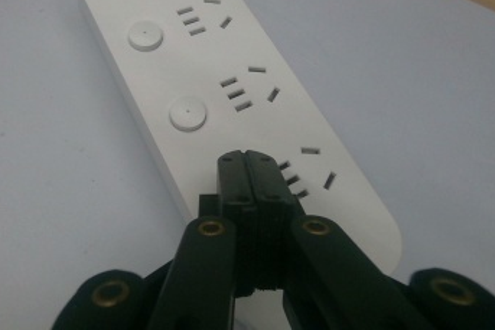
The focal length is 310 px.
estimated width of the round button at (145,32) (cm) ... 1.4
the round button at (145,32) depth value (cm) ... 13.4
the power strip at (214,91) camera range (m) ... 0.128
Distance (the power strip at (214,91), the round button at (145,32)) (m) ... 0.040
